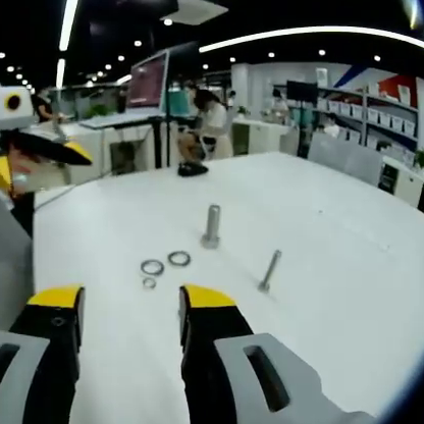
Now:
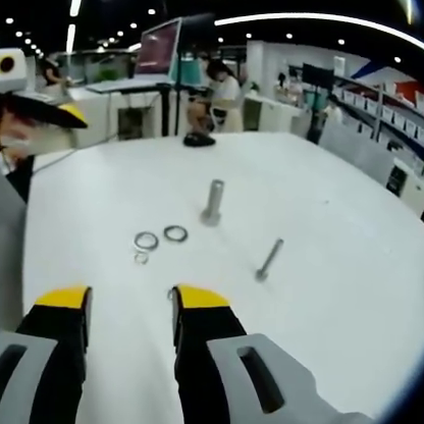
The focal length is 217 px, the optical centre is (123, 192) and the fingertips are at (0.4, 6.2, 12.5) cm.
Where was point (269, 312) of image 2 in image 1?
[275, 318]
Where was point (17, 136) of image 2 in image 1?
[23, 172]
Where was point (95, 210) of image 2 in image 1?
[99, 242]
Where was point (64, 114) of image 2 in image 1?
[68, 151]
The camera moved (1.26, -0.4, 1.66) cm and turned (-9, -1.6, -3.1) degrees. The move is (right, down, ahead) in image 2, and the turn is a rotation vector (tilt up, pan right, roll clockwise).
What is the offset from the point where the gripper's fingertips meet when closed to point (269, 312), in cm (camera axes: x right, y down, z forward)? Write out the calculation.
Same point in image 1: (275, 318)
Lens distortion: too large to triangulate
Estimated depth ~ 16.8 cm
Right of the camera ~ 15.9 cm
Down from the camera ~ 13.0 cm
Offset = (right, down, depth) - fingertips = (15.9, 13.0, 16.8) - (0.4, 6.2, 12.5) = (15.5, 6.8, 4.3) cm
Would closing now pinch that exact spot? no
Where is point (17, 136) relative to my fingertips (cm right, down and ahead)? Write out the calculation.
Same point in image 1: (23, 172)
Lens distortion: too large to triangulate
Estimated depth ~ 28.5 cm
Right of the camera ~ -15.6 cm
Down from the camera ~ -8.3 cm
Offset = (right, down, depth) - fingertips = (-15.6, -8.3, 28.5) - (0.4, 6.2, 12.5) = (-16.0, -14.5, 16.0) cm
Would closing now pinch that exact spot? no
